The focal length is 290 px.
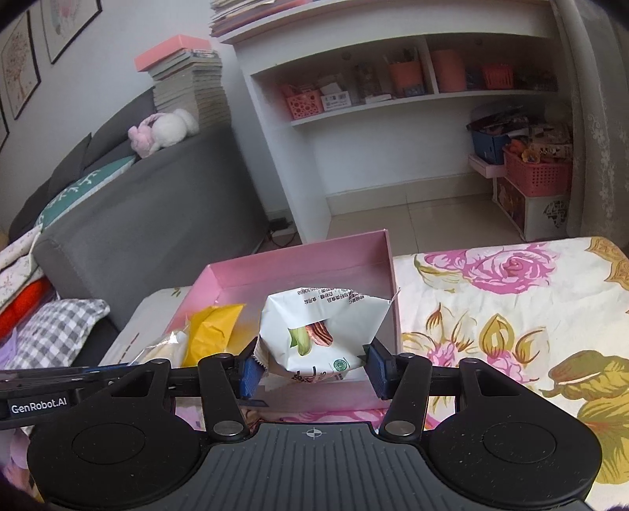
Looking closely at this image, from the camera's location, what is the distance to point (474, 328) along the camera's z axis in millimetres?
235

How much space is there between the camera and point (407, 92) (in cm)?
74.0

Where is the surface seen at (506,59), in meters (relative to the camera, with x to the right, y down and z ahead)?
(0.678, -0.752, 0.663)

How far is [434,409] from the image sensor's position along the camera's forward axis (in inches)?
7.46

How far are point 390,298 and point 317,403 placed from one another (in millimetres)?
138

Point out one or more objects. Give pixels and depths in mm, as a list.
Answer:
- floral cloth [511, 315]: 230 mm
- white nut packet [319, 334]: 126 mm
- grey sofa [137, 220]: 558 mm

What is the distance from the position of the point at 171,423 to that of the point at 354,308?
0.286 ft

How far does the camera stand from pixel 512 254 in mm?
291

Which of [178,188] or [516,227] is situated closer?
[178,188]

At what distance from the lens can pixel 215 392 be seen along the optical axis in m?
0.071

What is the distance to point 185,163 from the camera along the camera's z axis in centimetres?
71.6

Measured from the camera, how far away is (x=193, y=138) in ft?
2.475

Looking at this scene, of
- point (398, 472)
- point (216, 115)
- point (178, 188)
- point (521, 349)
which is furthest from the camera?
point (216, 115)

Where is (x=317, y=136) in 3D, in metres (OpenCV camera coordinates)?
(0.010, -0.512, 1.033)

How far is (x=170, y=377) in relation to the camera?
0.080 metres

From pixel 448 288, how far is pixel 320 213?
2.690 feet

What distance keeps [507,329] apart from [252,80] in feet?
2.382

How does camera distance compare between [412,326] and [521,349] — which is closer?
[521,349]
